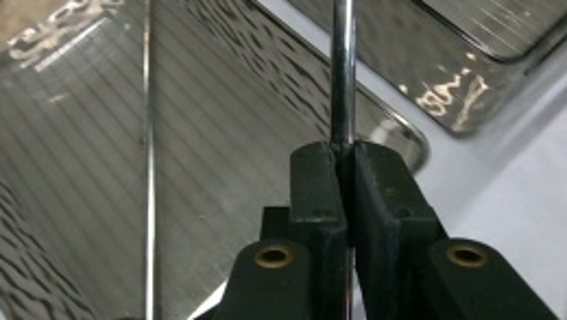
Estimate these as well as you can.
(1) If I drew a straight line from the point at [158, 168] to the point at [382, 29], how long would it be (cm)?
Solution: 14.4 centimetres
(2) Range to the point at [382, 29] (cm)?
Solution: 24.2 centimetres
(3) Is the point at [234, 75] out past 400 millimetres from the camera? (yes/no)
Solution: no
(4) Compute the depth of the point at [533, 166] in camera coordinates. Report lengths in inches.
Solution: 9.8 inches
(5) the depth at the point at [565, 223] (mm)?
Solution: 234 millimetres
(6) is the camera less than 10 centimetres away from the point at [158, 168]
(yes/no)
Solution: no
